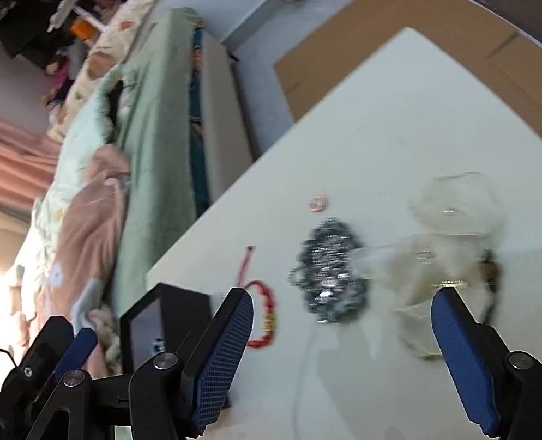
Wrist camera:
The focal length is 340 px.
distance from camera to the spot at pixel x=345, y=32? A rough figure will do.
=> In camera coordinates, the spot at pixel x=345, y=32 has a depth of 105 cm.
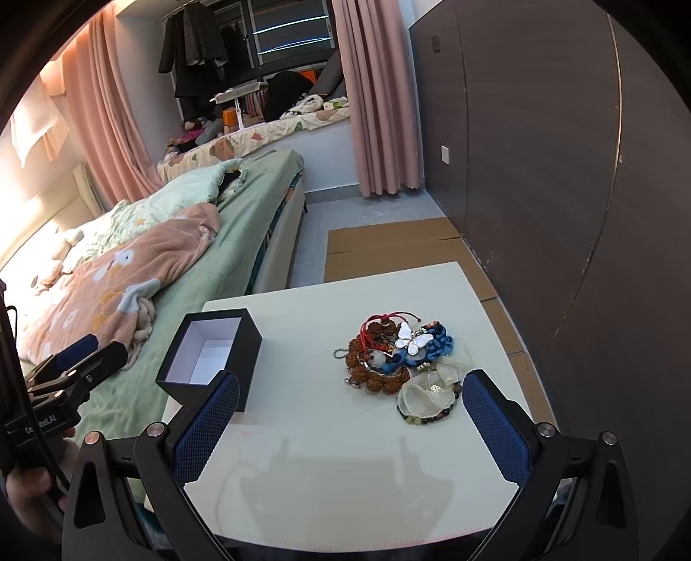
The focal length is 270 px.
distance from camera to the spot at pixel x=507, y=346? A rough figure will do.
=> In camera coordinates, the spot at pixel x=507, y=346 has a depth of 75 cm.
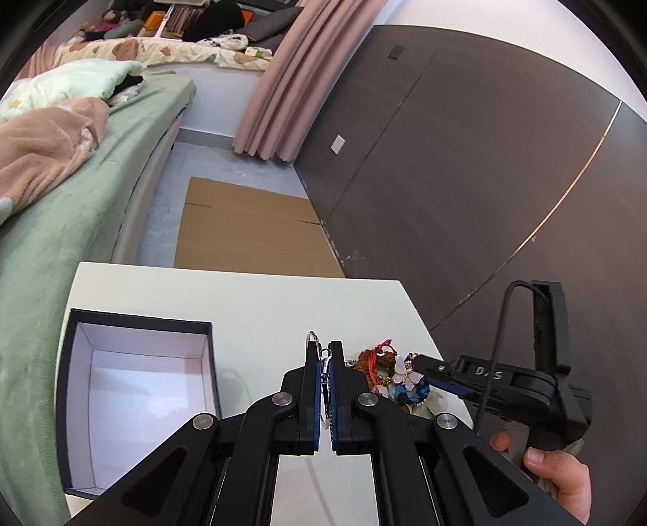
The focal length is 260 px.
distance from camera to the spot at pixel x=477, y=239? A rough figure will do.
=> In camera coordinates, the spot at pixel x=477, y=239 has a depth of 62 cm.
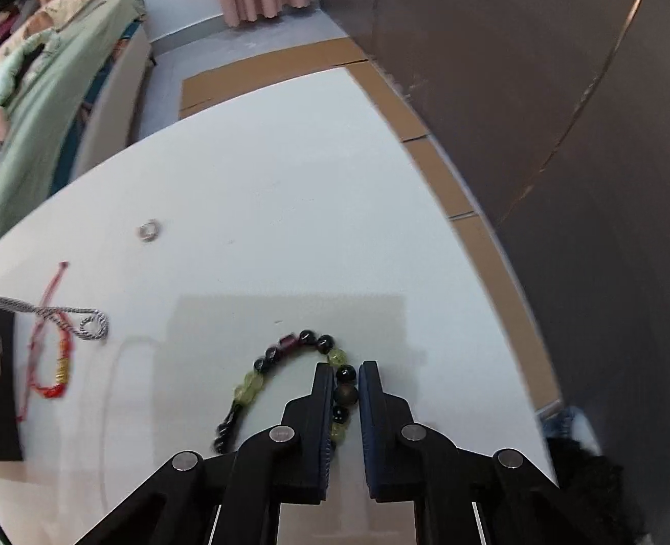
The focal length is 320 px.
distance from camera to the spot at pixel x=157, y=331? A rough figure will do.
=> In camera coordinates, the spot at pixel x=157, y=331 has a depth of 14 cm.
